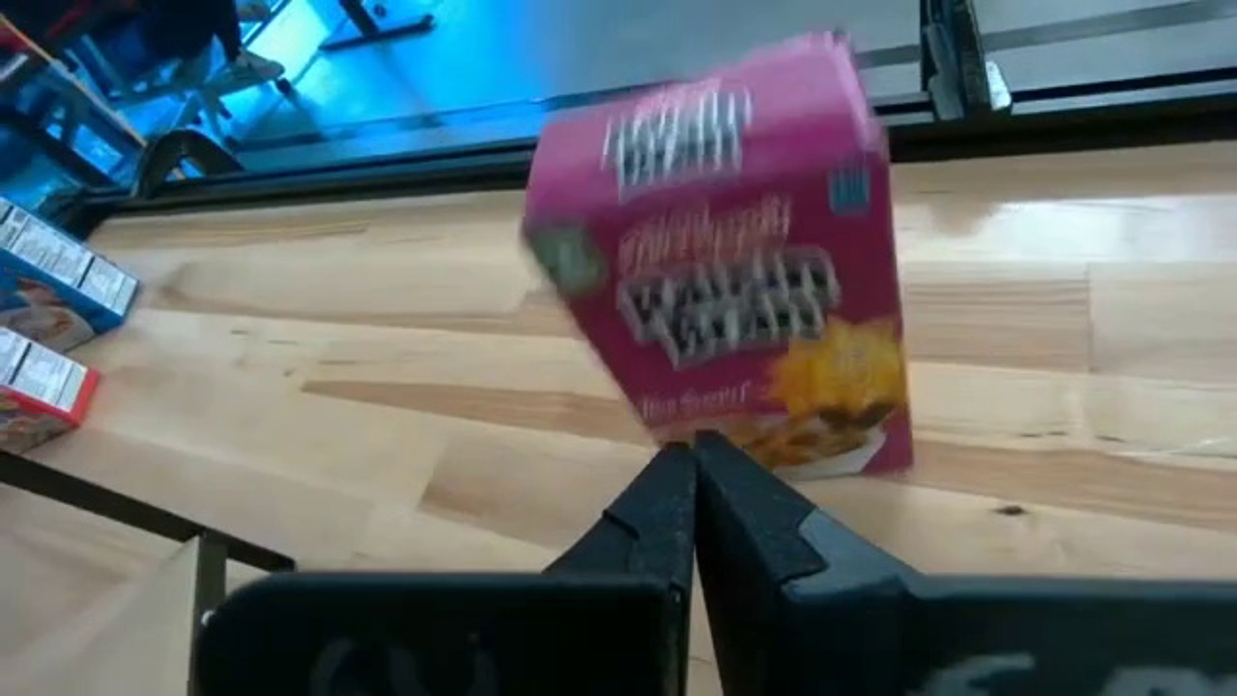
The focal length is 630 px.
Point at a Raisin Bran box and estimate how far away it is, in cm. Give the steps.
Location: (710, 215)
Edge pixels: (551, 278), (894, 249)
Apparent size = sqrt((894 - 551)**2 + (278 - 249)**2) = 344 px
Physical size ~ 6.9 cm
Distance from the camera = focal length * physical size / apparent size = 630 * 6.9 / 344 = 12.6 cm
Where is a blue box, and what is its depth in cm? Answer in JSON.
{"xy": [66, 290], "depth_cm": 41.8}
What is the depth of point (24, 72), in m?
2.242
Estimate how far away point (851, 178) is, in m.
0.111
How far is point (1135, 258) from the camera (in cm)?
20.5
